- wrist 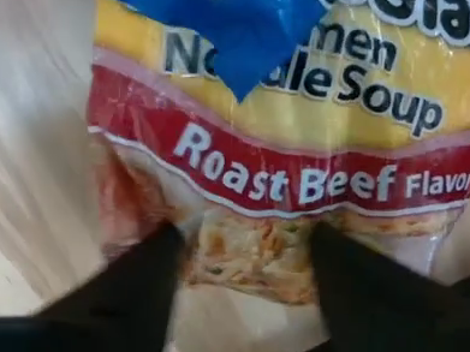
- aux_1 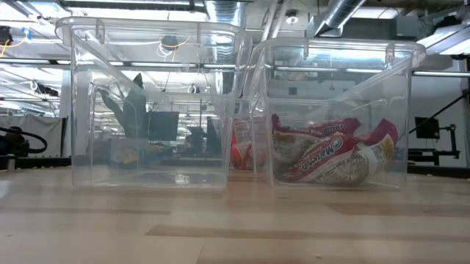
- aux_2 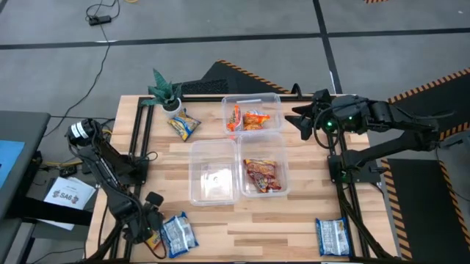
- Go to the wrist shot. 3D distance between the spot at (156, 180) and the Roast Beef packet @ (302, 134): 35 millimeters.
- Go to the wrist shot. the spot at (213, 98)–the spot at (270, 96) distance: 12 millimeters.
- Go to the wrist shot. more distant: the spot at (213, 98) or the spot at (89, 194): The spot at (89, 194).
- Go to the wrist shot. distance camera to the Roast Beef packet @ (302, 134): 89 millimeters.
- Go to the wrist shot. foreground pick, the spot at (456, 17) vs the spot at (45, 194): The spot at (456, 17).
